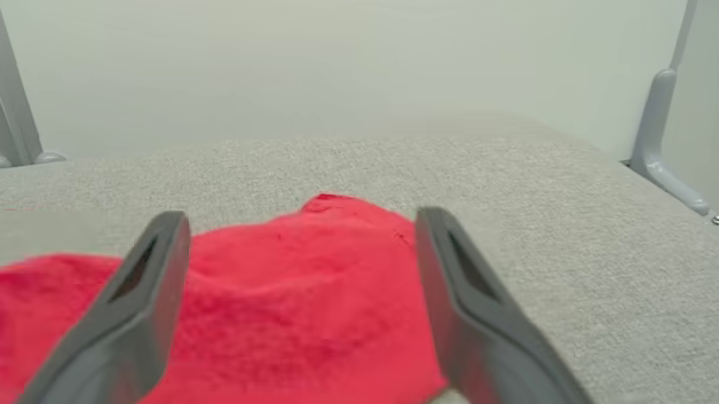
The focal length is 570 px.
From the camera's point of view, which is nearer: the point at (x=41, y=87) or the point at (x=627, y=271)? Use a full sentence.
Comparing the point at (x=41, y=87) with the point at (x=627, y=271), the nearer to the camera is the point at (x=627, y=271).

Under 30 cm from the camera, the point at (x=94, y=4)? Yes or no?
No

The point at (x=361, y=365) closer than the point at (x=638, y=321)? Yes or no?
Yes

What is the range offset of the point at (x=113, y=73) behind the point at (x=618, y=402), in centimeters? Use a full sentence.
In this image, the point at (x=113, y=73) is behind the point at (x=618, y=402) by roughly 43.0 cm.

How long would a straight line from the point at (x=638, y=321) to the point at (x=94, y=4) be, in centimeters? Use a full sentence.
Taking depth into account, the point at (x=638, y=321) and the point at (x=94, y=4) are 63.1 cm apart.

distance from the point at (x=361, y=365) to the point at (x=113, y=73), in centimeters? Use a full sentence.
The point at (x=361, y=365) and the point at (x=113, y=73) sit about 58.2 cm from each other.

